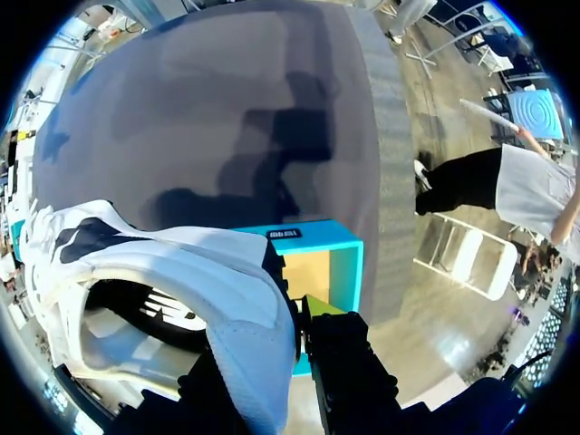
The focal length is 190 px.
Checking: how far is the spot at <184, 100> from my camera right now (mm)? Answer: 304 mm
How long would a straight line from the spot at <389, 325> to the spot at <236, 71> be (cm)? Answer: 206.9 cm
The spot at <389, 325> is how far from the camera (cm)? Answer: 146.8 cm
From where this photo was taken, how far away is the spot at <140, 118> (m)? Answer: 0.297 m
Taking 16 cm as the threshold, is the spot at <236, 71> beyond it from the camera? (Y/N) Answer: Y
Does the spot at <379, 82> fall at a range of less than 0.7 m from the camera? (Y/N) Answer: Y
